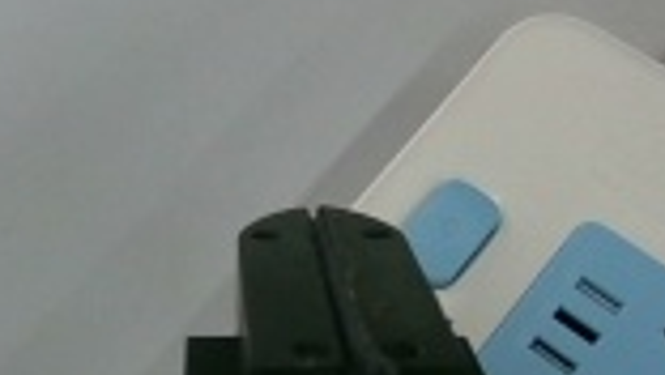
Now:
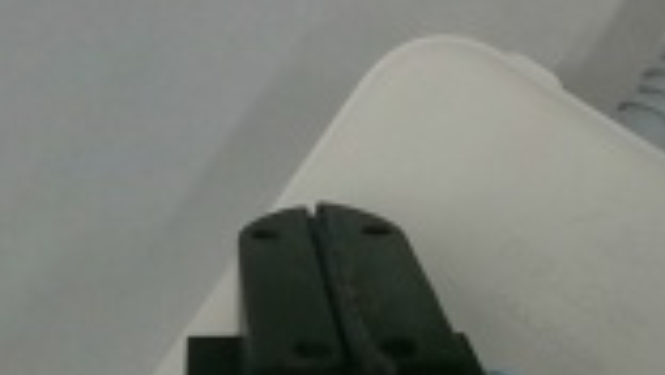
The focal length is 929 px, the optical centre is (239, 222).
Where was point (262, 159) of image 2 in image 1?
[403, 133]
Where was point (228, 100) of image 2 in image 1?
[379, 91]
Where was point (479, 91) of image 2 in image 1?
[581, 56]
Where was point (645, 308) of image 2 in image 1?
out of view
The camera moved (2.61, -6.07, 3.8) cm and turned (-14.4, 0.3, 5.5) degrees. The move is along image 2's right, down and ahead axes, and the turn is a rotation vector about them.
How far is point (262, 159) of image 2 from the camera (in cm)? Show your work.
In image 1: (403, 133)
Lens distortion: small
Without the rotation = (403, 133) rotated by (14.4, -0.3, -5.5) degrees = (386, -130)
Parallax in y = -130 - 159 = -289 px
Pixels from centre = -130 - 222 = -352 px
Depth = (focal length · move down - pixels from centre · move ahead) / parallax = (929 · (-6.07) - (-352) · 3.8) / (-289) = (-5639.03 - (-1337.6)) / (-289) = -4301.43 / (-289) = 14.9 cm
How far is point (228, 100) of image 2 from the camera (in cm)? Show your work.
In image 1: (379, 91)
Lens distortion: small
Without the rotation = (379, 91) rotated by (14.4, -0.3, -5.5) degrees = (358, -175)
Parallax in y = -175 - 100 = -275 px
Pixels from centre = -175 - 222 = -397 px
Depth = (focal length · move down - pixels from centre · move ahead) / parallax = (929 · (-6.07) - (-397) · 3.8) / (-275) = (-5639.03 - (-1508.6)) / (-275) = -4130.43 / (-275) = 15.0 cm
